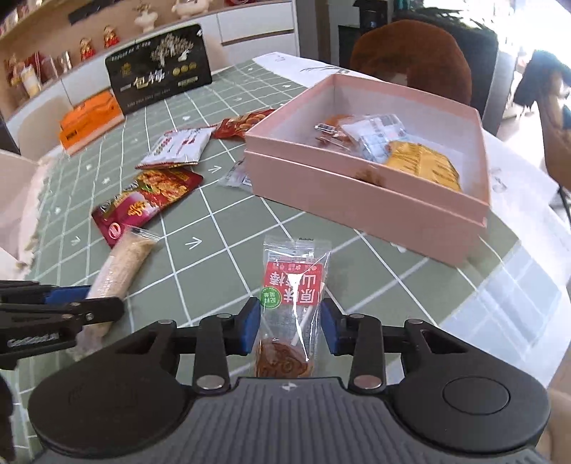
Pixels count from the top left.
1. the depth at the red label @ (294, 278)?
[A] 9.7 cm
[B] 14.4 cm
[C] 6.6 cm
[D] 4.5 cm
B
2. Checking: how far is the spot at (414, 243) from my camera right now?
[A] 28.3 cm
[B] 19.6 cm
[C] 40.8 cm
B
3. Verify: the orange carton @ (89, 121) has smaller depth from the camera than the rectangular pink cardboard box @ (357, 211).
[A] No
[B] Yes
A
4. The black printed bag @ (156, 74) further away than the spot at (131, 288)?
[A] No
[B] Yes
B
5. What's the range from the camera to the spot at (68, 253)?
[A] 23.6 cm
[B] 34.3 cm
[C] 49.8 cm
A
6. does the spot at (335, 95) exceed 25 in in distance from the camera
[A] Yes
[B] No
B
